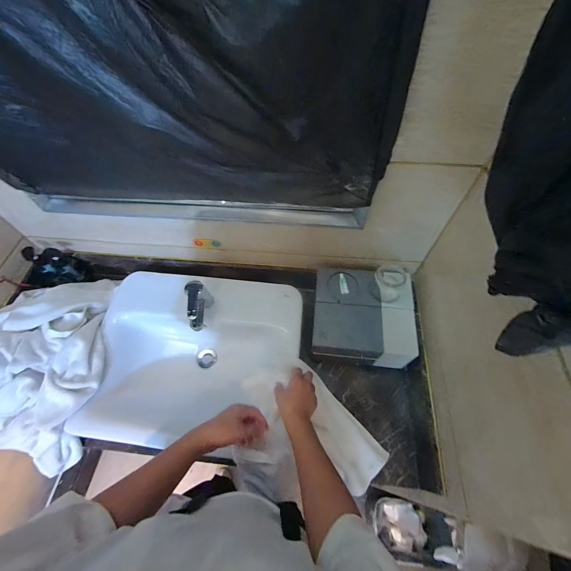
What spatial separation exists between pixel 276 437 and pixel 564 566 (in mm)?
567

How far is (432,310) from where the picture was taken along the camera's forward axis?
721 millimetres

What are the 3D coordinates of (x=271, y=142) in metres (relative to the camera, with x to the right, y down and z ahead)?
(-0.025, -0.254, 0.511)

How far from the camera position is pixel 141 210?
0.748m

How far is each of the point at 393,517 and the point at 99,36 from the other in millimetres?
1516

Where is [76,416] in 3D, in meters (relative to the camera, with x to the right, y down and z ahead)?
(-0.478, 0.300, 0.658)

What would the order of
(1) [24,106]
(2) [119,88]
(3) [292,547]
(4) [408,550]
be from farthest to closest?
(4) [408,550] > (1) [24,106] > (2) [119,88] > (3) [292,547]

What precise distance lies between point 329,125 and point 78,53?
1.209 ft

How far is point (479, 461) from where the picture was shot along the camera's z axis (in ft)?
1.602

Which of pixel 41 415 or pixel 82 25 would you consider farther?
pixel 41 415

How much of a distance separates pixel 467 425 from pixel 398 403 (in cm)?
24.1

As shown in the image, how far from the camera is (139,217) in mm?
770

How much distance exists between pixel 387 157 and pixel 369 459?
66.4 centimetres

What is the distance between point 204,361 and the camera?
2.783ft

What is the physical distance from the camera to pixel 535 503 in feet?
1.221

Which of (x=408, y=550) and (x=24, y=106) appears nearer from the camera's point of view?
(x=24, y=106)

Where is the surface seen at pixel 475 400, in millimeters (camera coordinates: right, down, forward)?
(343, 208, 519)

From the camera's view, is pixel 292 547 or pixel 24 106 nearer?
pixel 292 547

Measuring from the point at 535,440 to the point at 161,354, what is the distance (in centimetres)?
81.3

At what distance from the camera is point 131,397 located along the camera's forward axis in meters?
0.734

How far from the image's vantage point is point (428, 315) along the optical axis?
29.01 inches

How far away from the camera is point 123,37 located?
1.258ft

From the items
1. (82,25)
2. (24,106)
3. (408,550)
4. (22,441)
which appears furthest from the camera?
(408,550)
